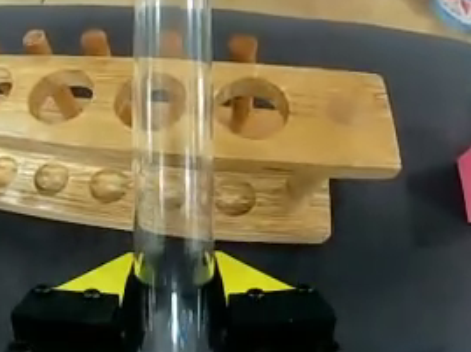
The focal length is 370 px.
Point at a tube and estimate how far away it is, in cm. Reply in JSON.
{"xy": [170, 95], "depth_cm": 9.3}
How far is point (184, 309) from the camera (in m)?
0.087
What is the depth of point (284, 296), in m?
0.079
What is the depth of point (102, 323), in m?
0.068
